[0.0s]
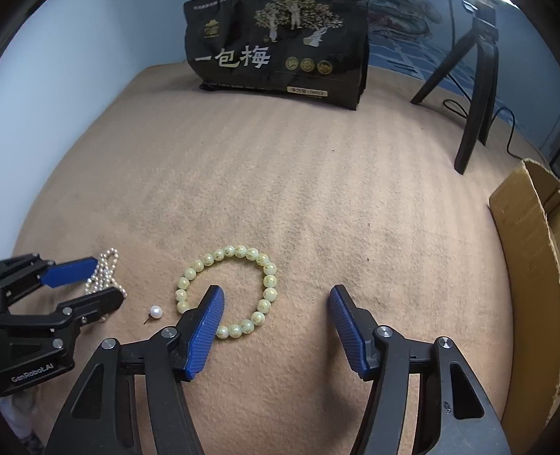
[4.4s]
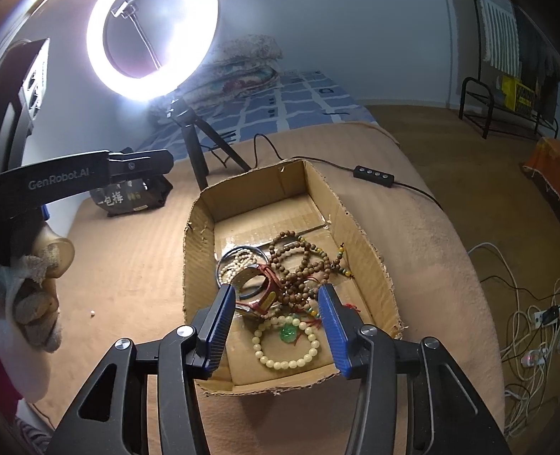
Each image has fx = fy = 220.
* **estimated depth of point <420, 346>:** 63 mm
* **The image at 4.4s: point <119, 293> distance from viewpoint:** 286 mm
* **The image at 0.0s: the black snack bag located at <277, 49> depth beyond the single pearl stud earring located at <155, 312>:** 72 mm
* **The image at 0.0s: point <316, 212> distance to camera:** 145 mm
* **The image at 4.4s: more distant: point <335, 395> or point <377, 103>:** point <377, 103>
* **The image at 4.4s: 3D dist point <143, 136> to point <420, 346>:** 1293 mm
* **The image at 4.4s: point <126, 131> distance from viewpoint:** 805 mm
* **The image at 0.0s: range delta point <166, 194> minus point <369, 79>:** -90 mm
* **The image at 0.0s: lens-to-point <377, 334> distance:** 72 mm
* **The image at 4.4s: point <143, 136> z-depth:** 937 mm
